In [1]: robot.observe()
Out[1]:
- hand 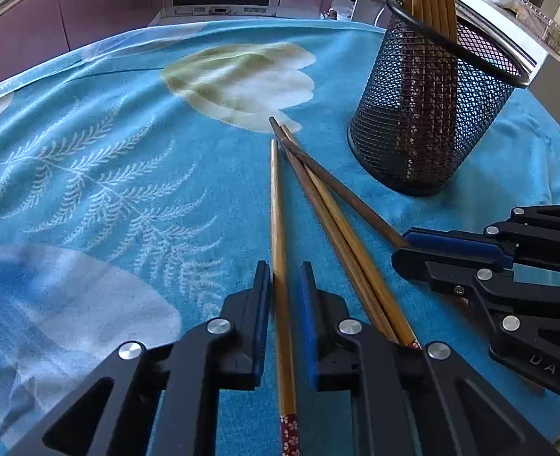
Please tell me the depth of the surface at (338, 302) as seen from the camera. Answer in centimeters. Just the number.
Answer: 9.8
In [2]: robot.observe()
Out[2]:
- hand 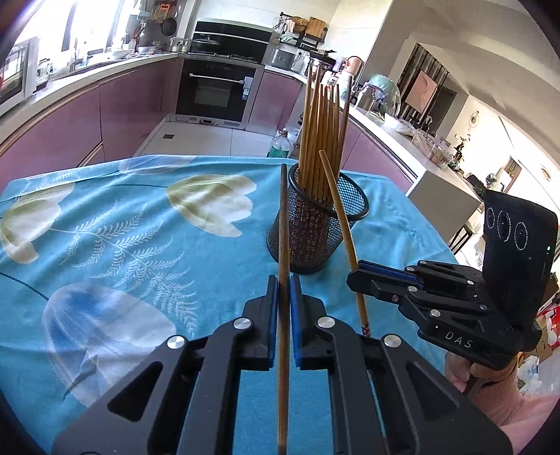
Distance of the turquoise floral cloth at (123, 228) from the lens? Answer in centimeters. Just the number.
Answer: 19.9
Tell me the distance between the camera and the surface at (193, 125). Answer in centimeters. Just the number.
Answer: 199.4
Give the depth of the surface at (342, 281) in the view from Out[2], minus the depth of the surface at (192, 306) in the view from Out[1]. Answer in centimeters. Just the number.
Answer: 13.3
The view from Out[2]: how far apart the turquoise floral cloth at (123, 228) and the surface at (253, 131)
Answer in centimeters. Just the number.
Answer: 232.0
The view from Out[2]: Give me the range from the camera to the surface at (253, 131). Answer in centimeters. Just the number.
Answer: 225.6
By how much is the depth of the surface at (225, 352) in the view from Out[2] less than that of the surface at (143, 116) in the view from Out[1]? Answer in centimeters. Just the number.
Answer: 10.5
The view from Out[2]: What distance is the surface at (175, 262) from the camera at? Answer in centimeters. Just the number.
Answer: 20.1
